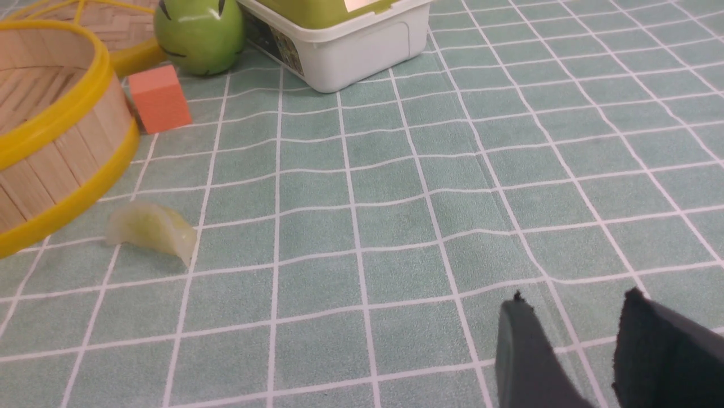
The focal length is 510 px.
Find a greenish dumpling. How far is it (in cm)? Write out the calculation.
Location: (153, 229)
Opposite edges: (111, 217), (196, 242)
Size in the image = √((196 - 111)² + (242 - 217)²) = 89 px
True size ≈ 5.5 cm
Depth = focal length × true size / size in the image = 510 × 5.5 / 89 = 31.5 cm
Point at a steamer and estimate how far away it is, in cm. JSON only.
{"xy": [61, 153], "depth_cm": 32.1}
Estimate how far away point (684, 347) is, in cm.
8.8
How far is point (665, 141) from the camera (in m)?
0.36
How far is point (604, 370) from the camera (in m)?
0.24
